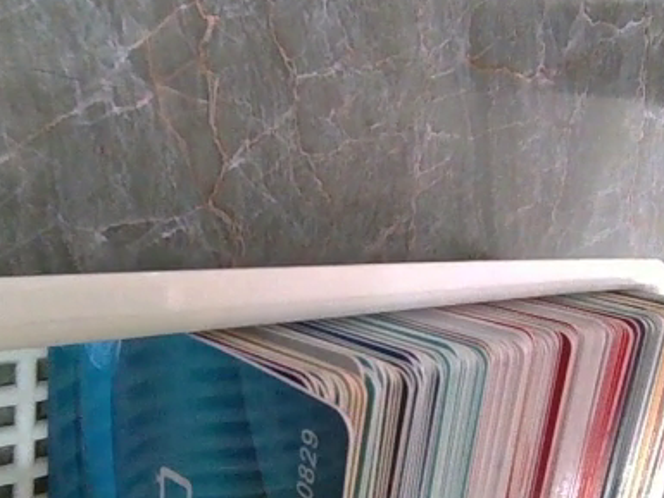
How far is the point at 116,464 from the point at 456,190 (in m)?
0.116

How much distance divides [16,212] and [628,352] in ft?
0.395

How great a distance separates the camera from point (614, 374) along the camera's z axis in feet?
0.457

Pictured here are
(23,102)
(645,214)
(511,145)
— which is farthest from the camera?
(645,214)

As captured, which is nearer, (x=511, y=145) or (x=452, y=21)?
(x=452, y=21)

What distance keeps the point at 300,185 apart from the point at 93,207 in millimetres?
46

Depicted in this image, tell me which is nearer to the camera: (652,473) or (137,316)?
(137,316)

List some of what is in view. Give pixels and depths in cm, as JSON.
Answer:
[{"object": "blue card", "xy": [206, 428], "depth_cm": 8.5}, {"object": "credit cards", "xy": [514, 410], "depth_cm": 11.5}]

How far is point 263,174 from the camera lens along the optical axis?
0.453 feet

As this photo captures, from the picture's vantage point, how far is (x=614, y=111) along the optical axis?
230 millimetres

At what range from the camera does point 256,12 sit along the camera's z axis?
129 millimetres

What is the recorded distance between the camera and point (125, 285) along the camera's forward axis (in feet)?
0.250

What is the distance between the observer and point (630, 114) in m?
0.238

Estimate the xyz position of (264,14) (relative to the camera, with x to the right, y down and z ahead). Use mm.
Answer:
(-13, -44, 130)

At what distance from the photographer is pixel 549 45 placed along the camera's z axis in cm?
19.6

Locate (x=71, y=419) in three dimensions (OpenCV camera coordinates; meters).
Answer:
(-0.043, 0.028, 0.107)

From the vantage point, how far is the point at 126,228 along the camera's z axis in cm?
12.0
